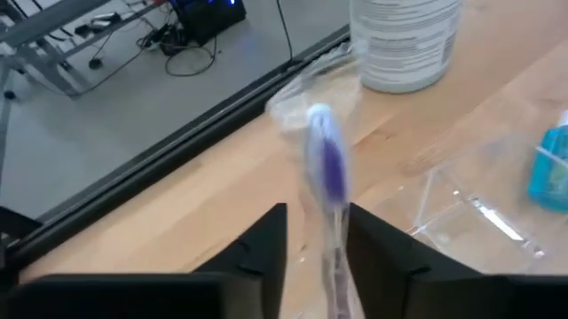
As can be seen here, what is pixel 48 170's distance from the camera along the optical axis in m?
1.784

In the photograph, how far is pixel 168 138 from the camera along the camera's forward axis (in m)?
1.678

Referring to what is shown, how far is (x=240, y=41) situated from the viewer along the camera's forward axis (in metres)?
2.112

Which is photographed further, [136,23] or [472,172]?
[136,23]

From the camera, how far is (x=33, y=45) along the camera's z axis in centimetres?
212.3

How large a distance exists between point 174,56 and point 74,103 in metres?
0.839

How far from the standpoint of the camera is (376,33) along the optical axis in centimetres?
26.8

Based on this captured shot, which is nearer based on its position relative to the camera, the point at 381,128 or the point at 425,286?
the point at 425,286

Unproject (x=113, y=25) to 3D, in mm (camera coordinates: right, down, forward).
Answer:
(-1345, -1065, 2208)

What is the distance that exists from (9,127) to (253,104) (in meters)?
2.828

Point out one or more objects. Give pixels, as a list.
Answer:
- wrapped toothbrush (330, 168)

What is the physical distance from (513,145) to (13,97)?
345.9 cm

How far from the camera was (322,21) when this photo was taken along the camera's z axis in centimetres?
199.6

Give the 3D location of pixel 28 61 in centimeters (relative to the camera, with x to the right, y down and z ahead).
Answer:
(-183.7, -71.9, 203.0)

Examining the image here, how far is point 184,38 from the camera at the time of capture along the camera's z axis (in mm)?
2276

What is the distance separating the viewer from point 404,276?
60 mm

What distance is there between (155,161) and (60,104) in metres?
2.555

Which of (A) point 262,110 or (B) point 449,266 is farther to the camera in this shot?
(A) point 262,110
